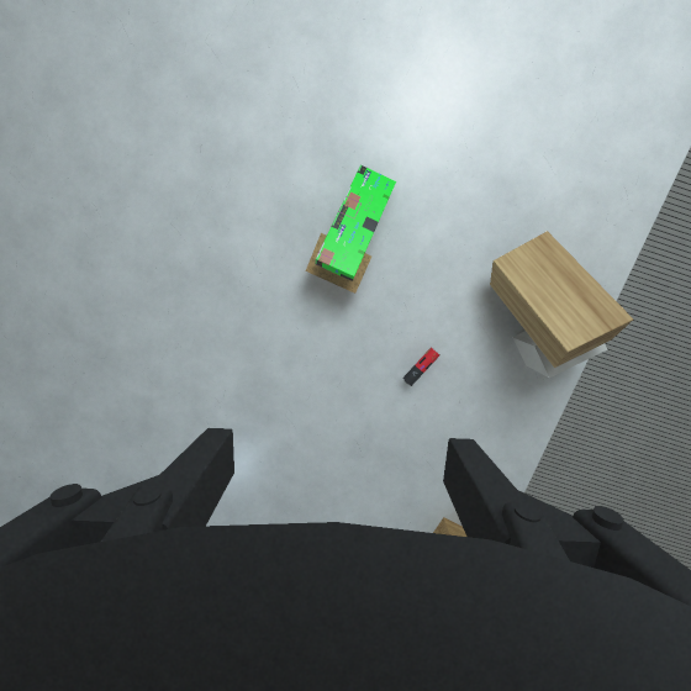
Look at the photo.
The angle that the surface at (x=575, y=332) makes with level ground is 36°.
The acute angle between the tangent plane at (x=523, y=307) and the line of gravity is 1°.
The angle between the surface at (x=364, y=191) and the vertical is 66°.
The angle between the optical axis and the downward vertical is 12°.
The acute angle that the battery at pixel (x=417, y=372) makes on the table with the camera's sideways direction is 50°.
